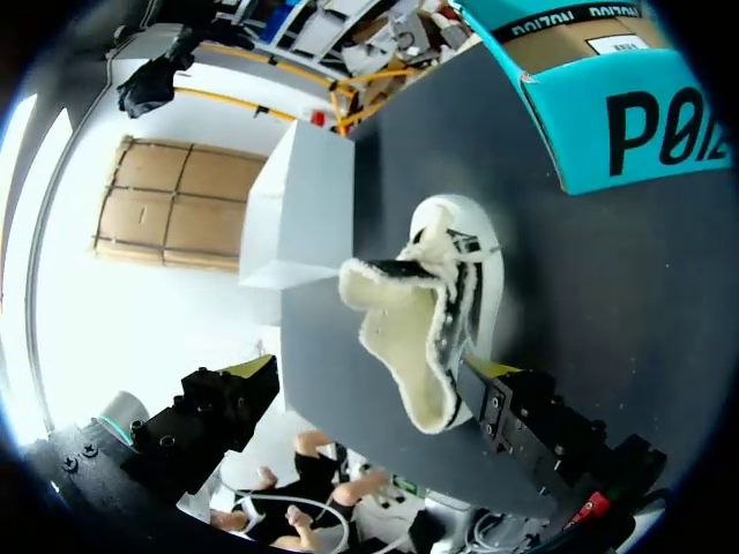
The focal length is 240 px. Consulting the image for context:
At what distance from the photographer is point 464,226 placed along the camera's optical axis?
8.32 inches

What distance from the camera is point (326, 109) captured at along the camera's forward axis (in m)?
1.817

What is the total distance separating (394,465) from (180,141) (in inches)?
76.35

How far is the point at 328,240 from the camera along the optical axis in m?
0.409

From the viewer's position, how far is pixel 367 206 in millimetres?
417

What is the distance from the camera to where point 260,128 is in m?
1.461

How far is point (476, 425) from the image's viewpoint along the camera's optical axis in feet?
0.715

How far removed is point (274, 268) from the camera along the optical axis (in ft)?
1.302

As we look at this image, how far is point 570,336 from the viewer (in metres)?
0.159

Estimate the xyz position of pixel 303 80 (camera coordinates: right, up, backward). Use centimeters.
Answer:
(-57.5, 167.1, -156.8)

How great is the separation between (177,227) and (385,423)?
1437 mm

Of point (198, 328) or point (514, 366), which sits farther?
point (198, 328)

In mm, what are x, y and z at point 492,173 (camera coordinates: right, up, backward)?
(140, 114, -238)

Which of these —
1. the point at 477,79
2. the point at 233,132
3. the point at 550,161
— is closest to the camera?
the point at 550,161

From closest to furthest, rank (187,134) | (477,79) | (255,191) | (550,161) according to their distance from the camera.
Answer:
1. (550,161)
2. (477,79)
3. (255,191)
4. (187,134)

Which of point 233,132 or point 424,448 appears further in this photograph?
point 233,132

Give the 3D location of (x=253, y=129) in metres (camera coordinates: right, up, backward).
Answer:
(-0.852, 1.055, -1.424)

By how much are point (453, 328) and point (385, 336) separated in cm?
7.1

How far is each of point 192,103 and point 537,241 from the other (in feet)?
6.903

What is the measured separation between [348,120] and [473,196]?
70.55 inches

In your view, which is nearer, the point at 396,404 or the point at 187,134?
the point at 396,404

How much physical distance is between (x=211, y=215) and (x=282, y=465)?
1.802 m

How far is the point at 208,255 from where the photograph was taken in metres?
1.172
